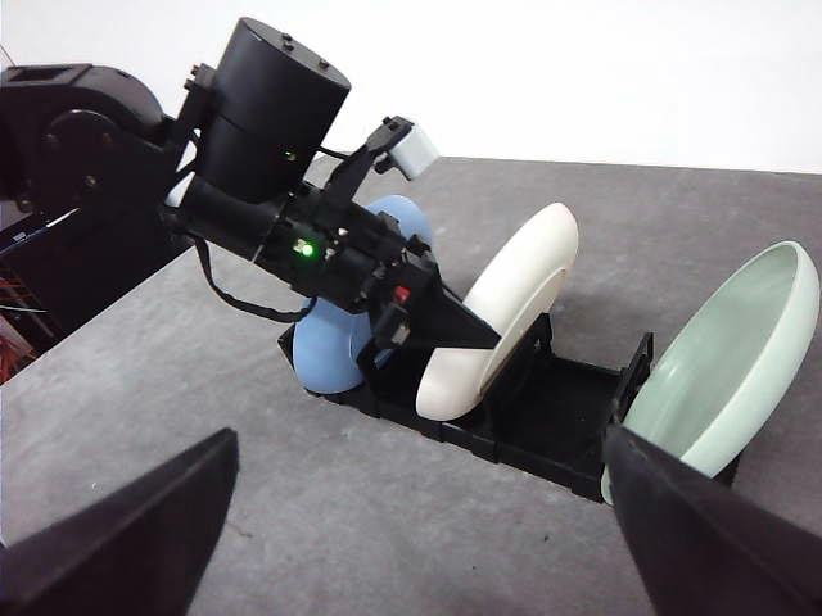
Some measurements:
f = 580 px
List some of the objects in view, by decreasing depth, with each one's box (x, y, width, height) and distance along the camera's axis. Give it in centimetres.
- blue bowl: [293, 195, 139, 199]; 47.8 cm
- white bowl: [416, 203, 162, 218]; 37.8 cm

